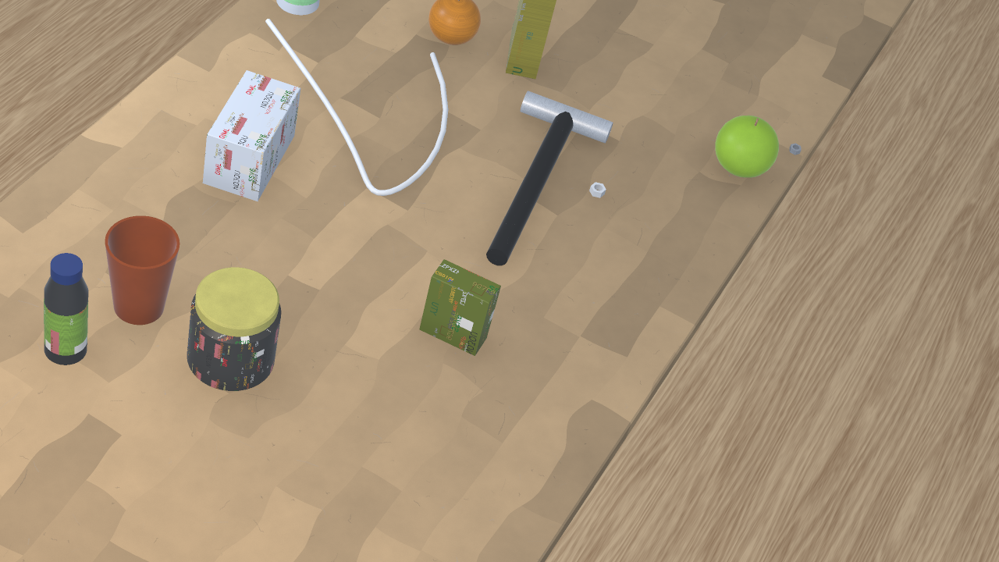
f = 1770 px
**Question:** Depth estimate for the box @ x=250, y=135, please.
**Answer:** 1.93 metres

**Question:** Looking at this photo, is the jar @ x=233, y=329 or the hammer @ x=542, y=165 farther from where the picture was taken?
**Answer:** the hammer

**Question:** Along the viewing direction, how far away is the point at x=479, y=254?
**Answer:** 1.98 metres

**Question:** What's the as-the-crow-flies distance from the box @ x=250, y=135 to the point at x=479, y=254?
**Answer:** 0.28 metres

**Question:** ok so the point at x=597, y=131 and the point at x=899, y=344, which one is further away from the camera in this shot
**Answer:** the point at x=899, y=344

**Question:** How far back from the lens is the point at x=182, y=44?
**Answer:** 3.04 metres

